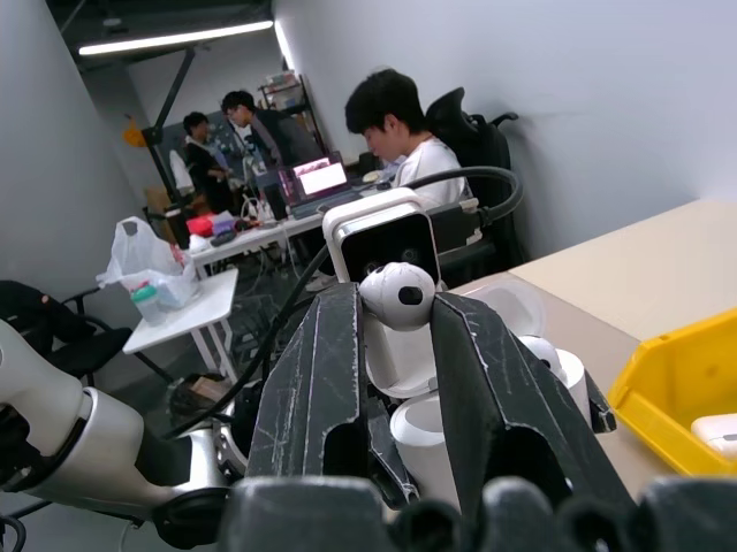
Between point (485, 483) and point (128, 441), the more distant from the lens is point (128, 441).
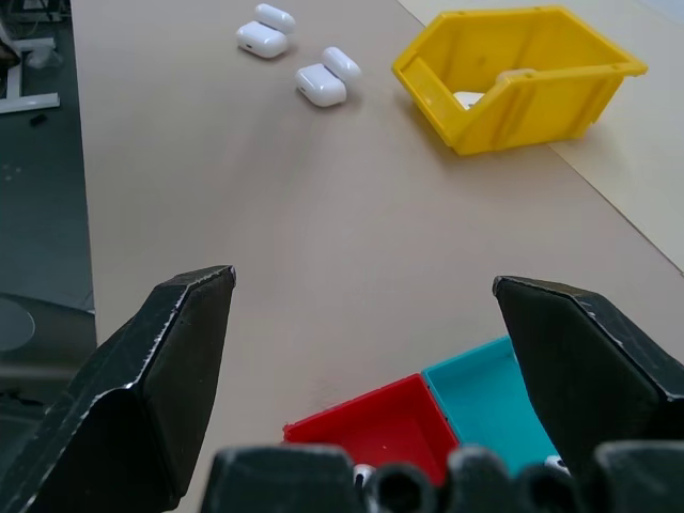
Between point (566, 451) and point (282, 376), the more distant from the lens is point (282, 376).
